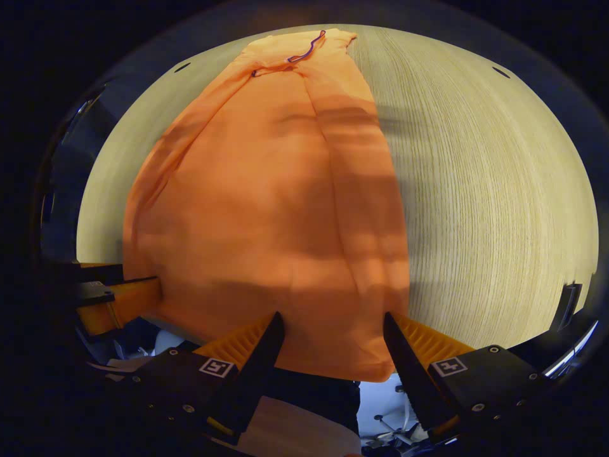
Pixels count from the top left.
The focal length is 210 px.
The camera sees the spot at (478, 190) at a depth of 0.12 m.
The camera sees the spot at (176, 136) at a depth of 0.17 m.
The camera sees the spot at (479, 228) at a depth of 0.12 m.
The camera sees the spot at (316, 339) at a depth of 0.13 m.
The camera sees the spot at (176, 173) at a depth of 0.18 m.
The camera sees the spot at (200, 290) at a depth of 0.15 m.
